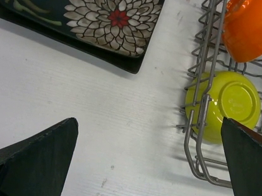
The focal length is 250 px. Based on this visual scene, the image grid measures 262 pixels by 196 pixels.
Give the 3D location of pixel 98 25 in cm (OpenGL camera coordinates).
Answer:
(-4.3, 9.8, -33.9)

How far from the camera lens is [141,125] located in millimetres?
351

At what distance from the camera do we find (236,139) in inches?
4.65

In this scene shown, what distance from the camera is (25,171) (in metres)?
0.099

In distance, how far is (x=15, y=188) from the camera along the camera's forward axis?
0.306 feet

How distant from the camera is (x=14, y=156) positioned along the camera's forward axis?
9.5 cm

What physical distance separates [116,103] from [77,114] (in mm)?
54

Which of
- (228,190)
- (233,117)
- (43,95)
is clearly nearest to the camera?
(233,117)

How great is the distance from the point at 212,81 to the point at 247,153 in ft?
0.655

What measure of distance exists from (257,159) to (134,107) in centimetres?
26.5

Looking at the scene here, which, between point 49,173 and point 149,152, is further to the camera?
point 149,152

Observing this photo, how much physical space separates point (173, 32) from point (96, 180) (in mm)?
243

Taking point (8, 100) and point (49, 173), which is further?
point (8, 100)

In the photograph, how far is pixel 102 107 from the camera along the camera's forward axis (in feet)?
1.134

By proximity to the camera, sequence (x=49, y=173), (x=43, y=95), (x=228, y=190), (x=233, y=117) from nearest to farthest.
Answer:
(x=49, y=173)
(x=233, y=117)
(x=43, y=95)
(x=228, y=190)

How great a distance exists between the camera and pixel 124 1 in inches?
13.94

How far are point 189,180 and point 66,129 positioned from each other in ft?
0.872

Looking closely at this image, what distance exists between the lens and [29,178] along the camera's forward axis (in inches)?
4.01

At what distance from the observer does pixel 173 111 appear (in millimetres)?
363

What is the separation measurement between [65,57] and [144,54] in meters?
0.108

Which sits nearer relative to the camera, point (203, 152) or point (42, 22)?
point (42, 22)

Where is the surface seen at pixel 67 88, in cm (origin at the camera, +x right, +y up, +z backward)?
(-8.3, 1.4, -34.1)

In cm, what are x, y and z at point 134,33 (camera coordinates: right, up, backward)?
(0.5, 8.9, -34.2)
